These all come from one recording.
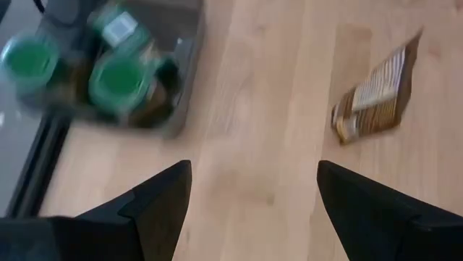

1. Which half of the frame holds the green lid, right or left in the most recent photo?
Left
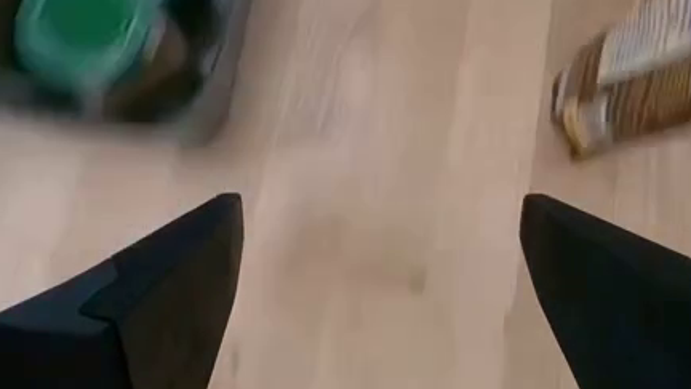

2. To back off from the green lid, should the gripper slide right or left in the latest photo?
Right
